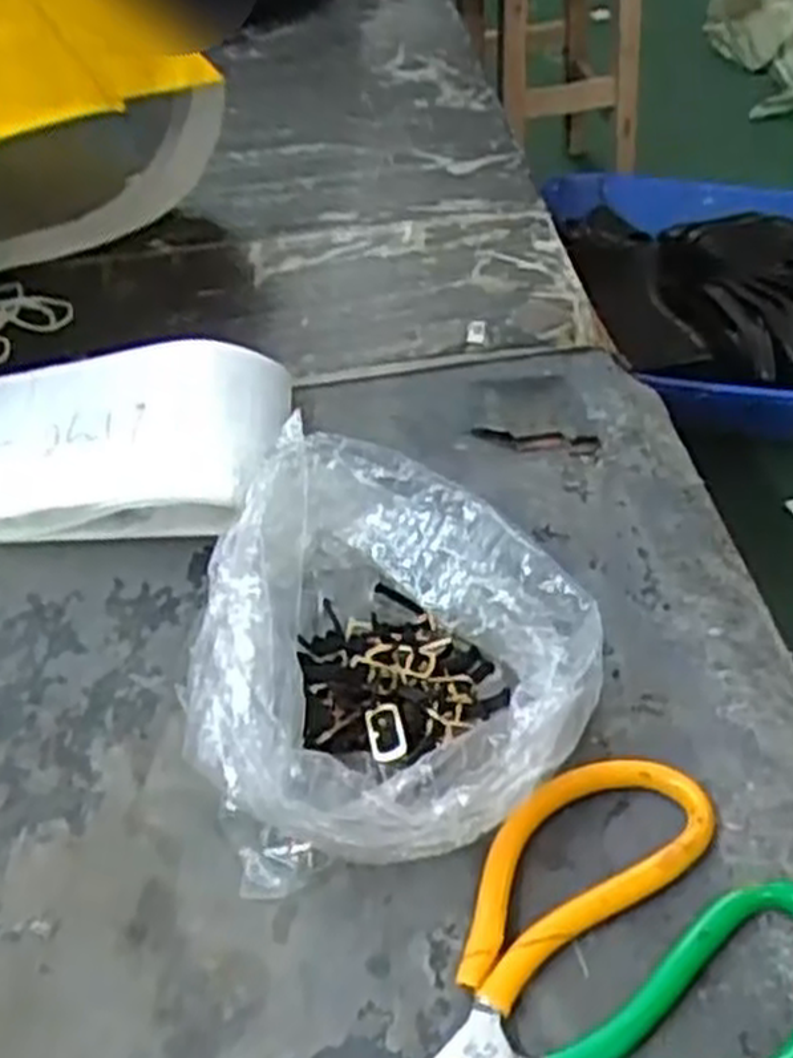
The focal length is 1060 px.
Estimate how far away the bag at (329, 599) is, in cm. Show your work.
Edge pixels: (295, 411), (295, 890)
True size ≈ 16.2 cm
Size in pixels = 890 − 411 = 479 px
Depth = focal length × true size ÷ size in pixels = 1060 × 16.2 ÷ 479 = 35.8 cm
